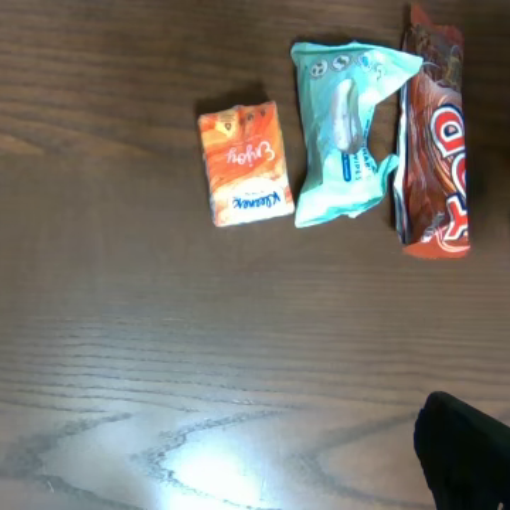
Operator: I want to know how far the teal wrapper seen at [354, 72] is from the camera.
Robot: about 28 cm
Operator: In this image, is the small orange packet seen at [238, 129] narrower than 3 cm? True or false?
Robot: false
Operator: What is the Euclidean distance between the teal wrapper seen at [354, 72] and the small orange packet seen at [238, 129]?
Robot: about 8 cm
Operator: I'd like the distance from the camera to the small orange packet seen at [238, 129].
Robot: about 30 cm
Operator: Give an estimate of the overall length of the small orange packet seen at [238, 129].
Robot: about 7 cm
